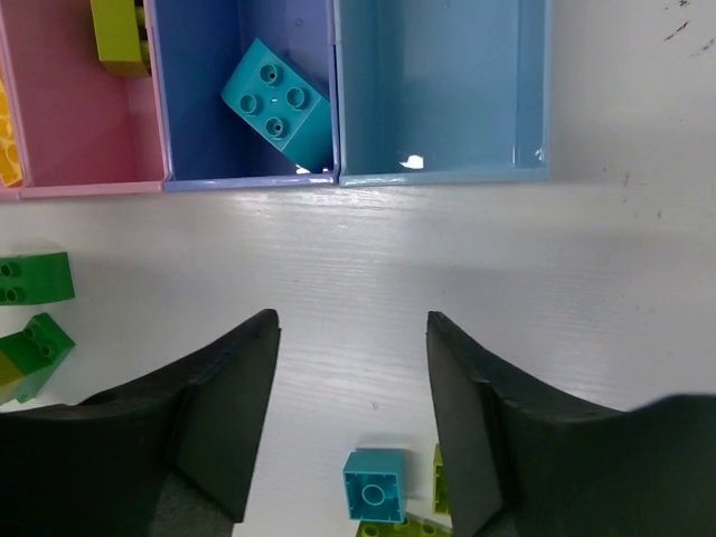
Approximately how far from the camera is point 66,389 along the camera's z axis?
30.6cm

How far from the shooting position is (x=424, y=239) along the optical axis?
23.4cm

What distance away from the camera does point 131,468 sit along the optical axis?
60 millimetres

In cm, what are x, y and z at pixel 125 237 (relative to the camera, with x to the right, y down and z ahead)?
(-15.2, -1.7, 27.4)

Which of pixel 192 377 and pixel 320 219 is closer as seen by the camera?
pixel 192 377

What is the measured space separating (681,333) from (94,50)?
0.336 m

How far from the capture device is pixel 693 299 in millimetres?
211

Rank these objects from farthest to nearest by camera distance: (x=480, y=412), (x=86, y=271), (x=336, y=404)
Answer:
(x=86, y=271)
(x=336, y=404)
(x=480, y=412)

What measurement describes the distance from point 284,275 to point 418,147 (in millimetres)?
104

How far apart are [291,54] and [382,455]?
0.748 ft

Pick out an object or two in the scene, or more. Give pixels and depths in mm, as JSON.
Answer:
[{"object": "cyan brick", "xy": [278, 99], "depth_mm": 197}]

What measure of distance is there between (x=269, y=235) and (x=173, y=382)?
17.3 cm

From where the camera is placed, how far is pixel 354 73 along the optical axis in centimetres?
17.6

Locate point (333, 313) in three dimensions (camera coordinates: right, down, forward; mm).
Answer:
(-19, 28, 253)

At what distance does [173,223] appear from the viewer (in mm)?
265

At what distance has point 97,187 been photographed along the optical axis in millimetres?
185

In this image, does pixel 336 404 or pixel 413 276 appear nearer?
pixel 413 276

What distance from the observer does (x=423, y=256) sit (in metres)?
0.236
